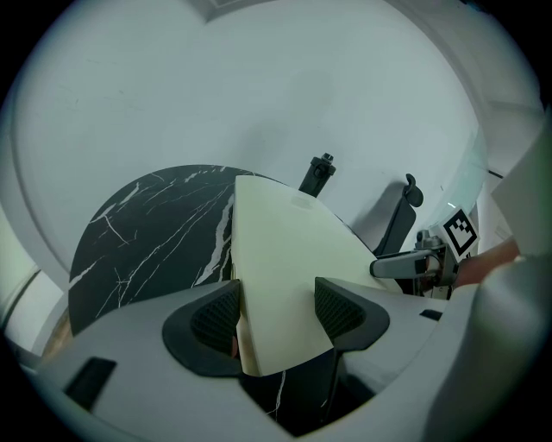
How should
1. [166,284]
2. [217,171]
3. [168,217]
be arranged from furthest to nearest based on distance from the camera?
[217,171], [168,217], [166,284]

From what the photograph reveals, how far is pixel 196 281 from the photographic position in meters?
0.149

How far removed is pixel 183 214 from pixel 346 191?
84.8cm

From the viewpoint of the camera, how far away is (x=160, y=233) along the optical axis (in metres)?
0.174

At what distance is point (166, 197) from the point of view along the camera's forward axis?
0.786ft

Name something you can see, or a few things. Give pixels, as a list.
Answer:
- sheet (285, 259)

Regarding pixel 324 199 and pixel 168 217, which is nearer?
pixel 168 217

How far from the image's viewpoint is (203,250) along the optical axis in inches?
7.58

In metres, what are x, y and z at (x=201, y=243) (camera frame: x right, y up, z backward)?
(-0.124, -0.038, -0.201)

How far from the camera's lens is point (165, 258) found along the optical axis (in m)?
0.150

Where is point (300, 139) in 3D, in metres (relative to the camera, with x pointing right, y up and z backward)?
(0.142, 0.456, -0.656)

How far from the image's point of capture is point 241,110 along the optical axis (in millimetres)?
592

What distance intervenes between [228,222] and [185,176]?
0.221 m

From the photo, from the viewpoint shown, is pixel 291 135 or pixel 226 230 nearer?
pixel 226 230

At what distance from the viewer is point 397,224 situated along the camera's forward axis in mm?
536

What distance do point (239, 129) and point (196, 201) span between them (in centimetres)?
60.5

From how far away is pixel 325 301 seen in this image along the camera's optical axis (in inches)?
2.97

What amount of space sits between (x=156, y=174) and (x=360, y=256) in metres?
0.489
